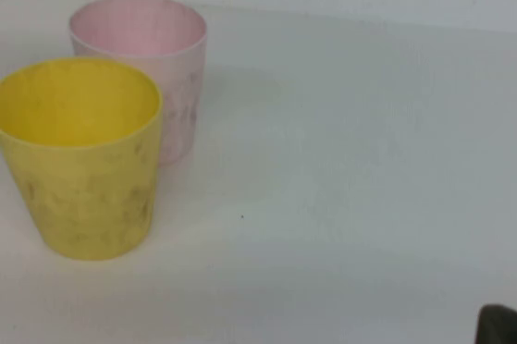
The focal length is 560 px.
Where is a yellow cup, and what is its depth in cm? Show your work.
Pixel: (80, 118)
Edge pixels: (80, 57), (80, 259)
Size in pixels = 259 - 57 = 202 px
Physical size ~ 10.2 cm
Distance = focal length * physical size / size in pixels = 560 * 10.2 / 202 = 28.3 cm
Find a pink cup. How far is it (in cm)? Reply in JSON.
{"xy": [154, 34], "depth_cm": 35.4}
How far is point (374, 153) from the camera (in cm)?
39.7
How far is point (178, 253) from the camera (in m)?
0.31
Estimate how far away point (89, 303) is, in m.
0.28
